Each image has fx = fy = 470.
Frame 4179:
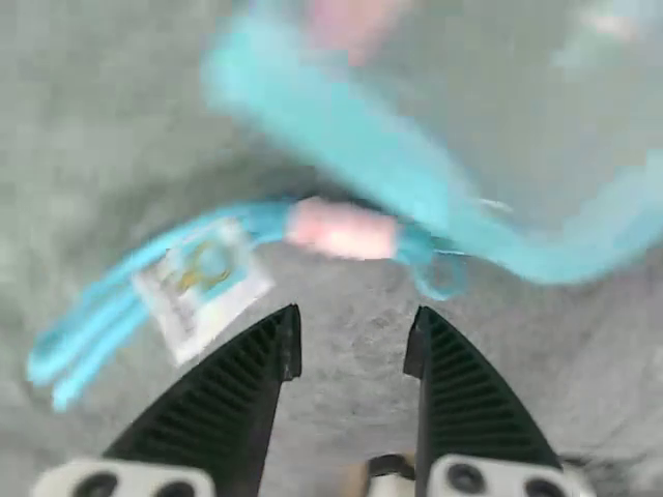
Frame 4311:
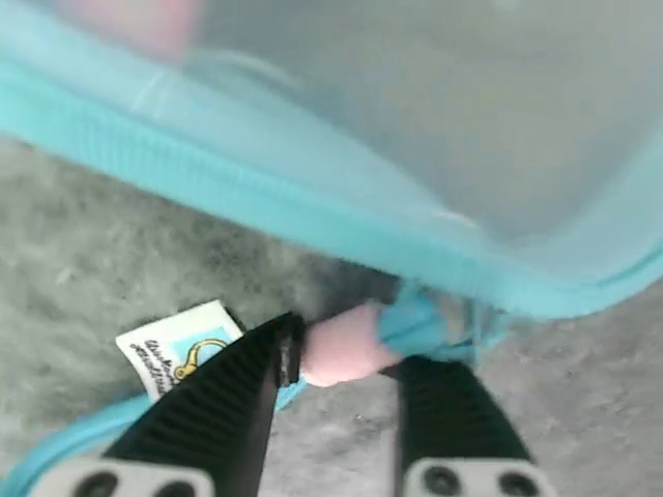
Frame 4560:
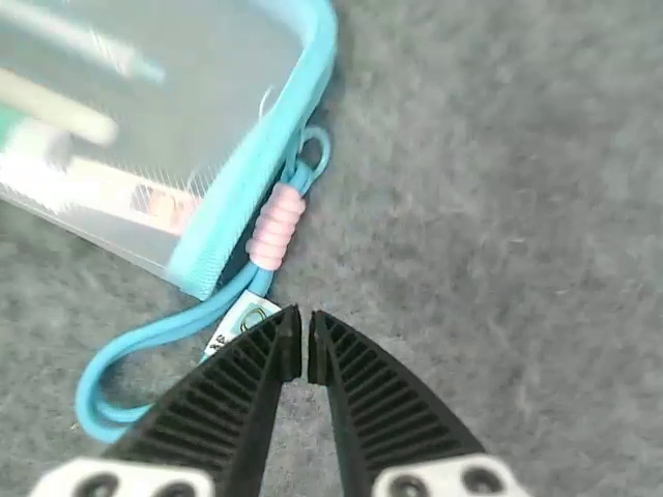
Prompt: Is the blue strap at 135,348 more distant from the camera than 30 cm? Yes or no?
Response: No.

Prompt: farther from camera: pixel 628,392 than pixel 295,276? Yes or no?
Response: Yes.

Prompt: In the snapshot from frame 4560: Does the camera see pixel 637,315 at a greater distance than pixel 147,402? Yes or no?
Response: Yes.

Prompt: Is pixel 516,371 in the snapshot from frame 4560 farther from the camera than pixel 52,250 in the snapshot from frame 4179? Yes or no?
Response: Yes.

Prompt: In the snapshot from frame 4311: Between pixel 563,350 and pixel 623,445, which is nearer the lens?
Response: pixel 563,350

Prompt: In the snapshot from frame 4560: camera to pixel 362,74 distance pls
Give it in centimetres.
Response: 19.7

